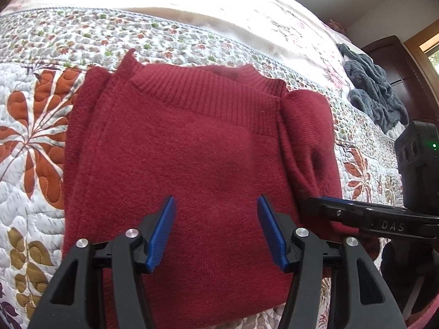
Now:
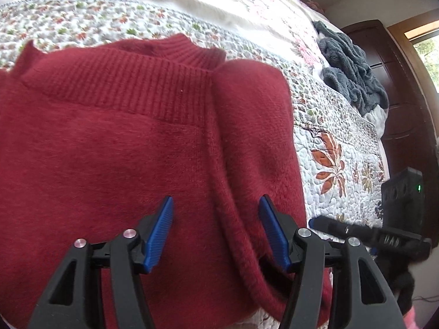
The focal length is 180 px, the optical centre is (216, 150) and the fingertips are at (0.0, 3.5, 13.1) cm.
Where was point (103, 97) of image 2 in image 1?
[212, 109]
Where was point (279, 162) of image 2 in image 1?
[325, 165]
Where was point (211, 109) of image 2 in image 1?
[283, 126]
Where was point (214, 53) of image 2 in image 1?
[278, 84]
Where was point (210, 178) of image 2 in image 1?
[287, 174]
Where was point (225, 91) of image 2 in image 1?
[292, 114]
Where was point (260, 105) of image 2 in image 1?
[315, 124]
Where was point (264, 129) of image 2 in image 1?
[318, 142]
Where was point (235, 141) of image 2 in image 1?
[301, 149]
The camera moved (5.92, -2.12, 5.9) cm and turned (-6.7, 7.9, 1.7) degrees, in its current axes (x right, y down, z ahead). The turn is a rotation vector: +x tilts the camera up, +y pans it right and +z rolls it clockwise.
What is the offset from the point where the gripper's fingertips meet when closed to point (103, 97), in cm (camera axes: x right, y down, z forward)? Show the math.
Match in image 1: (212, 109)
Lens distortion: too large to triangulate
Depth ~ 11.7 cm
Right of the camera ~ -9.0 cm
Down from the camera ~ -4.2 cm
Offset = (right, down, depth) - fingertips = (-9.0, -4.2, 11.7) - (0.0, 3.5, 13.1) = (-9.0, -7.7, -1.4) cm
Between the fingers? no
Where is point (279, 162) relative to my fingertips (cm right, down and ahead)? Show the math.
Match in image 1: (325, 165)
Lens distortion: noticeable, but triangulation still works here
Without the rotation = (325, 165) rotated by (6.7, -7.9, -1.7) degrees = (293, 141)
Parallax in y = 141 - 162 = -21 px
Pixels from centre = 141 - 150 = -9 px
Depth = (focal length * move down - pixels from centre * move ahead) / parallax = (180 * (-2.12) - (-9) * 5.9) / (-21) = (-381.6 - (-53.1)) / (-21) = -328.5 / (-21) = 15.6 cm
Right of the camera ~ 5.7 cm
Down from the camera ~ 1.1 cm
Offset = (right, down, depth) - fingertips = (5.7, 1.1, 15.6) - (0.0, 3.5, 13.1) = (5.7, -2.4, 2.5) cm
Between the fingers? no
